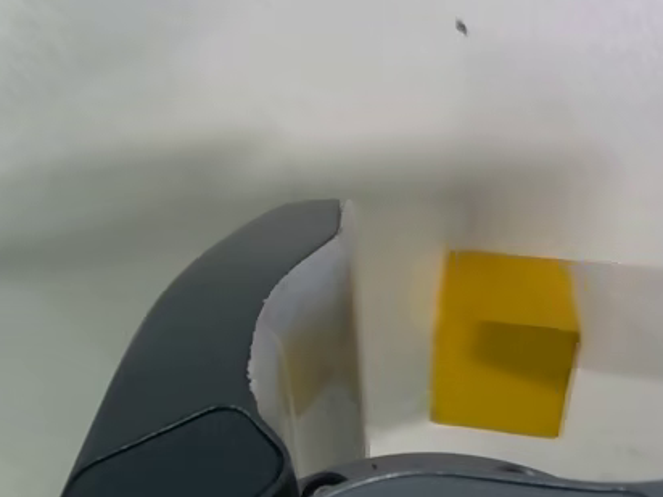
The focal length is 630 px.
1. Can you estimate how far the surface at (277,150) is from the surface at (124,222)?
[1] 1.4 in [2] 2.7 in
2
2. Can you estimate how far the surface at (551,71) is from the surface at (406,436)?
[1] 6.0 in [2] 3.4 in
1
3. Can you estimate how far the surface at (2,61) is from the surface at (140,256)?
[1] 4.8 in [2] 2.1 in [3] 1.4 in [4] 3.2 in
4
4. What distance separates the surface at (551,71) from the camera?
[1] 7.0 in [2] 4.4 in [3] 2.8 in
1
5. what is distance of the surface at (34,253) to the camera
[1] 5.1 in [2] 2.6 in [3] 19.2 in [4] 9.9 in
4
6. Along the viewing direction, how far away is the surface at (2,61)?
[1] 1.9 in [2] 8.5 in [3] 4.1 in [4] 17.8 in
2
